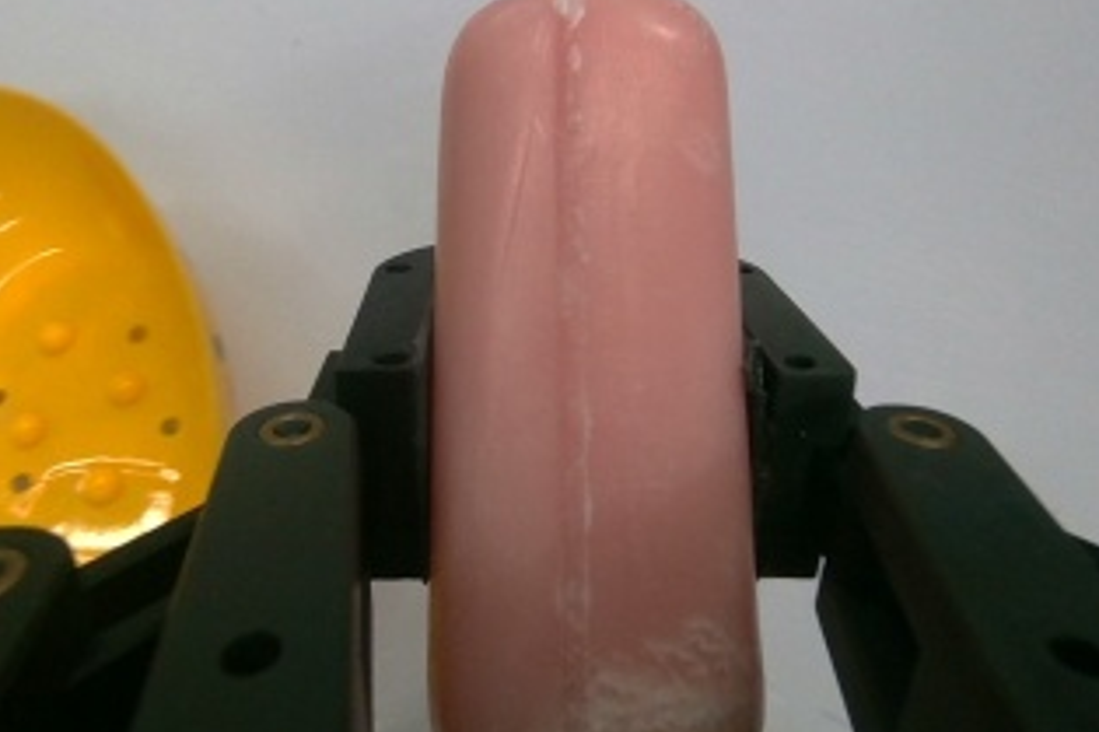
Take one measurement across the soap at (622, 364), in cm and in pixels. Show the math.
Physical size ≈ 3.2 cm
Opposite edges: (435, 364), (740, 364)
Apparent size = 740 - 435 = 305 px
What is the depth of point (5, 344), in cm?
16.6
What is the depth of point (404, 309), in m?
0.092
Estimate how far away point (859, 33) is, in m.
0.253
